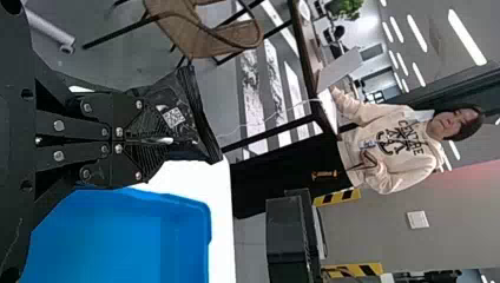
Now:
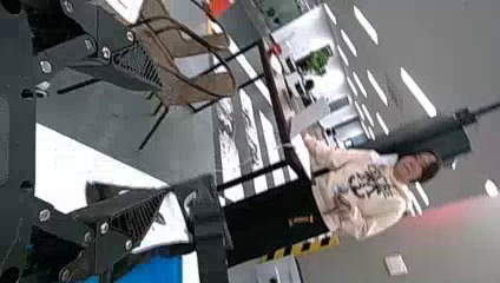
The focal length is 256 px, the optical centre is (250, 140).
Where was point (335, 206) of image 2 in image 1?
[360, 162]
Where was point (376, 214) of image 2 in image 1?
[403, 170]
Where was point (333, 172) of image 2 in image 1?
[360, 128]
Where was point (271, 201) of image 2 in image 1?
[295, 155]
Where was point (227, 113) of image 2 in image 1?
[251, 65]
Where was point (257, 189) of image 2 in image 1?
[281, 143]
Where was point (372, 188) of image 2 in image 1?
[401, 144]
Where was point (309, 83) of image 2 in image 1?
[339, 29]
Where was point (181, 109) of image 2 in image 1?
[204, 61]
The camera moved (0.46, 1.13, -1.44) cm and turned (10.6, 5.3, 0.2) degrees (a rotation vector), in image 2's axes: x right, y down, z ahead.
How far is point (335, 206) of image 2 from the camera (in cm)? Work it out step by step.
Same point in image 1: (360, 162)
Lens distortion: small
Without the rotation = (360, 162) rotated by (-10.6, -5.3, -0.2) degrees = (336, 209)
Shift in y = 209 - 206 = 3 px, too small to triangulate
Depth by eye ~ 146.5 cm
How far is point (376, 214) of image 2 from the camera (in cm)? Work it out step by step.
Same point in image 1: (403, 170)
Lens distortion: small
Without the rotation = (403, 170) rotated by (-10.6, -5.3, -0.2) degrees = (378, 216)
Shift in x = 378 - 376 = 2 px, too small to triangulate
Depth by eye ~ 140.3 cm
